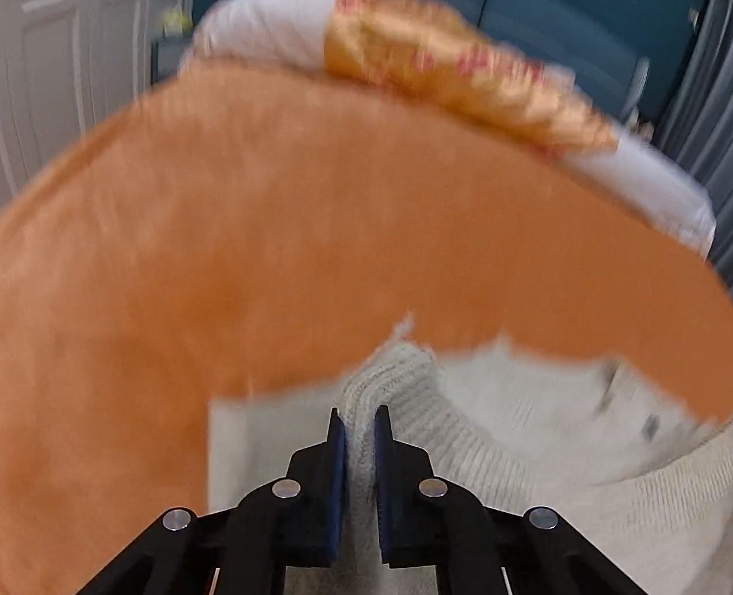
nearer the camera, the surface at column 416, row 132 or the surface at column 466, row 252 = The surface at column 466, row 252
the surface at column 462, row 213 depth estimate = 16.5 in
Distance (the surface at column 276, row 79, the surface at column 416, row 132) = 13.4 in
the surface at column 276, row 79 z-depth = 25.8 in
the surface at column 261, row 473 depth (from camera) = 6.3 in
the surface at column 405, row 152-the surface at column 374, row 198 closer to camera = The surface at column 374, row 198
